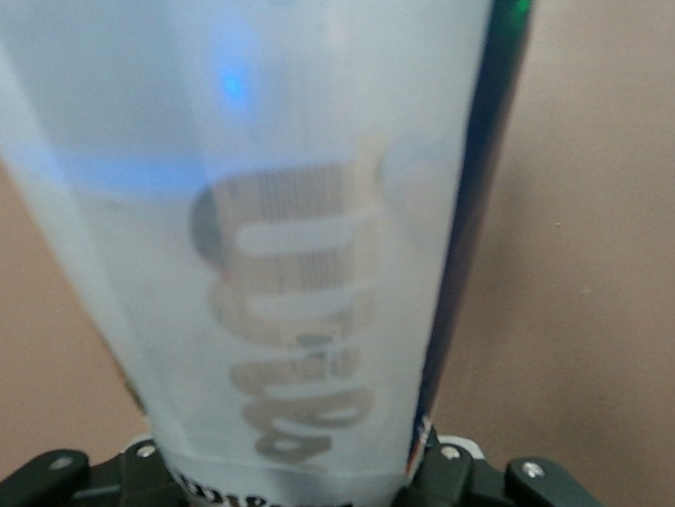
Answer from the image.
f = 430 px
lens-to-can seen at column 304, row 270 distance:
6.6 centimeters.
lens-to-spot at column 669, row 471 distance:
16.3 centimeters.
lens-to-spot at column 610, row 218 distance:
26.5 centimeters.
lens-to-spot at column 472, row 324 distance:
21.5 centimeters.
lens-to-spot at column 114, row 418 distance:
19.1 centimeters.
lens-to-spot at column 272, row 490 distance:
8.4 centimeters.
